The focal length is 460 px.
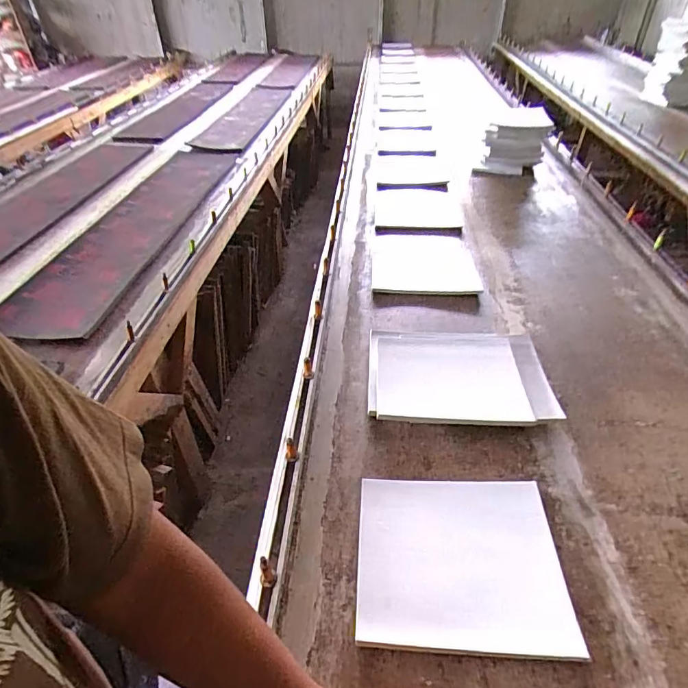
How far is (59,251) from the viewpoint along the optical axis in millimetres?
1271

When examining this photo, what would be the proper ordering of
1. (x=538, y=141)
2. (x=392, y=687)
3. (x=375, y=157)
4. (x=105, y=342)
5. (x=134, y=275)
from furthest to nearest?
(x=375, y=157), (x=538, y=141), (x=134, y=275), (x=105, y=342), (x=392, y=687)

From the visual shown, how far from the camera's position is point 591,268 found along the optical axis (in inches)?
45.21

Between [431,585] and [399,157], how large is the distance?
1412 mm

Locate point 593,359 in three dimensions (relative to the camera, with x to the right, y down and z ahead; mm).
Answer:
(500, 31, 914)

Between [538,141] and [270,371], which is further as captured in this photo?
[270,371]

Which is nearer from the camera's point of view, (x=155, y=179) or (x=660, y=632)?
(x=660, y=632)

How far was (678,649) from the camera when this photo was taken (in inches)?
21.18

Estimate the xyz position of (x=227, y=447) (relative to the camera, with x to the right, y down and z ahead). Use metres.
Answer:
(-0.431, 0.383, 1.691)

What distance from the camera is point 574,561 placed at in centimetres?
62.4

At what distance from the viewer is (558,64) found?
7.393 ft

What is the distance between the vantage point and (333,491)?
717 millimetres

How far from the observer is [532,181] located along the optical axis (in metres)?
1.543

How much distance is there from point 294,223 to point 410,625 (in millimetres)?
2582

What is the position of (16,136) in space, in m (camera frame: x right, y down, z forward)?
(-1.437, -0.910, 2.000)

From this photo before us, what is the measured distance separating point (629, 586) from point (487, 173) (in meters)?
1.327

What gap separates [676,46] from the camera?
184.9cm

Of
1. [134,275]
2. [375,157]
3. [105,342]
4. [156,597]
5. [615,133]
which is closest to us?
[156,597]

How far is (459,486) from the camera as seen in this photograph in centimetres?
69.9

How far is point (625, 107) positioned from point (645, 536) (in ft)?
5.710

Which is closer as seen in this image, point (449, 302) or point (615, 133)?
point (449, 302)

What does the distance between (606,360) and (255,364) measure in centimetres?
145.2

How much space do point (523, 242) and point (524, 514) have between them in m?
0.836
